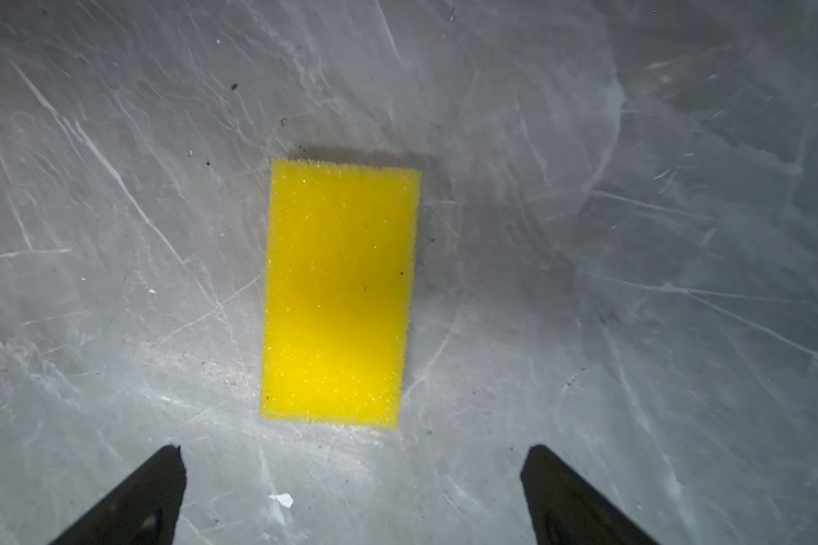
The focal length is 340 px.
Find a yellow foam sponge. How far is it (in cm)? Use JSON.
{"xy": [341, 240], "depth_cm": 15.9}
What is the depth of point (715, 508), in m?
0.190
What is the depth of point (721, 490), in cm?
18.9
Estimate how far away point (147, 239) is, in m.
0.178
